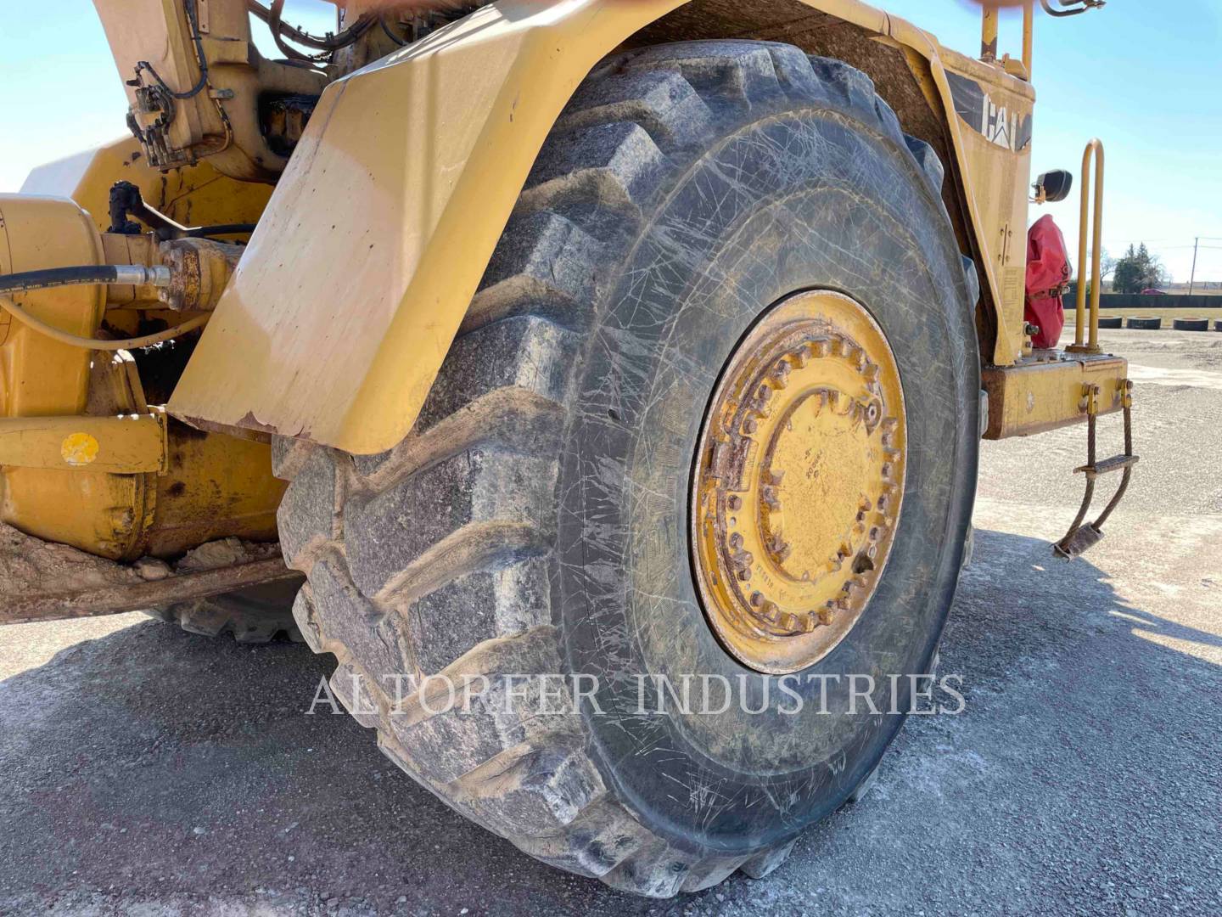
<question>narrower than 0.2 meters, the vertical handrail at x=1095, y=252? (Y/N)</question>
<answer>Y.</answer>
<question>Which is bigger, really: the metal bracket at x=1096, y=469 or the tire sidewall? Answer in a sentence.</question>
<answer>Between the tire sidewall and the metal bracket at x=1096, y=469, the bigger item is the tire sidewall.</answer>
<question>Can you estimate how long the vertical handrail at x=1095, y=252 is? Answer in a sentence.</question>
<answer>End to end, the vertical handrail at x=1095, y=252 spans about 0.87 meters.</answer>
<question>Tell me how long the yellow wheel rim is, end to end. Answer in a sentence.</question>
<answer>Lengthwise, the yellow wheel rim comes in at around 0.91 meters.</answer>
